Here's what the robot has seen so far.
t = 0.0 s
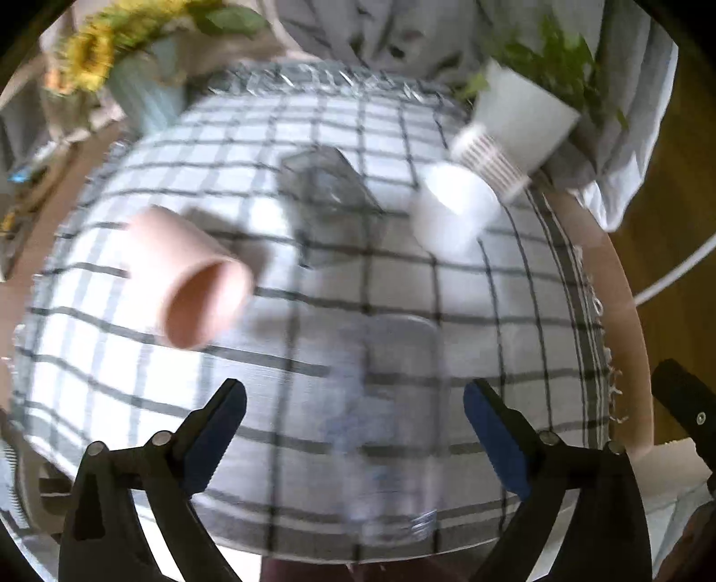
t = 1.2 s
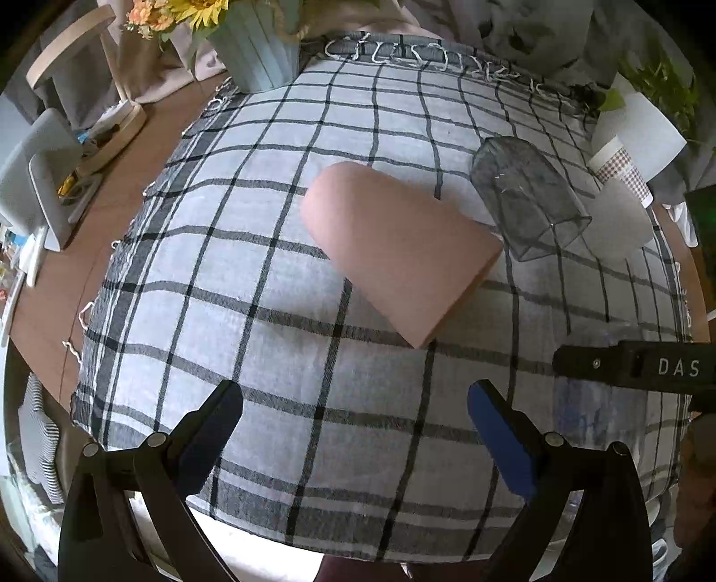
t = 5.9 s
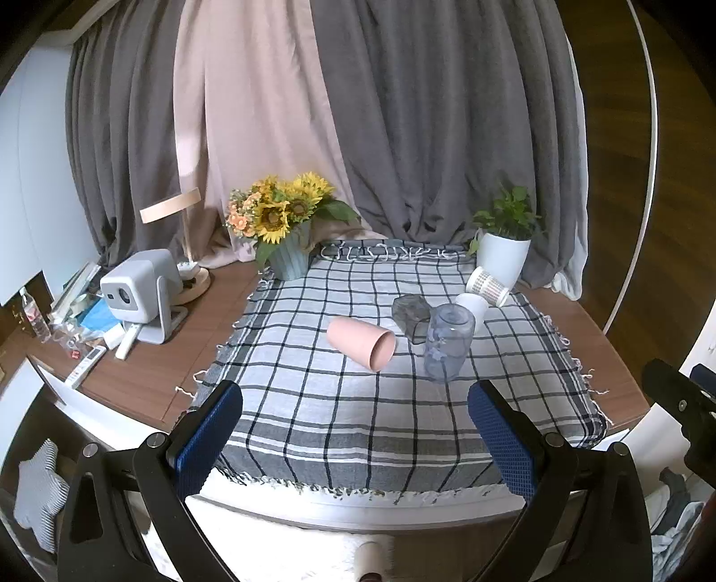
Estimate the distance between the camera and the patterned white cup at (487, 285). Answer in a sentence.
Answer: By my estimate, the patterned white cup at (487, 285) is 58.4 cm from the camera.
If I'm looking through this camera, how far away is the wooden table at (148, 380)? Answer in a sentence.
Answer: Measured from the camera, the wooden table at (148, 380) is 42.9 cm away.
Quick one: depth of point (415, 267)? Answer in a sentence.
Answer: Point (415, 267) is at a depth of 76.4 cm.
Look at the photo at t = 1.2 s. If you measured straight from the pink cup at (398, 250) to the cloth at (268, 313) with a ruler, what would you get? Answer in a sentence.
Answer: The real-world distance between the pink cup at (398, 250) and the cloth at (268, 313) is approximately 10.0 cm.
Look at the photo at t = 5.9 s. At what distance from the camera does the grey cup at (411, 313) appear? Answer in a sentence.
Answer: The picture puts the grey cup at (411, 313) at a depth of 50.0 cm.
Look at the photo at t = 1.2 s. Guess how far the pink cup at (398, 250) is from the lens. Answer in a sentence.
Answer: The camera sees the pink cup at (398, 250) at a depth of 12.2 cm.
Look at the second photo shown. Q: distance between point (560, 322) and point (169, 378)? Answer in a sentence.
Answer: As the crow flies, point (560, 322) to point (169, 378) is 29.6 cm.
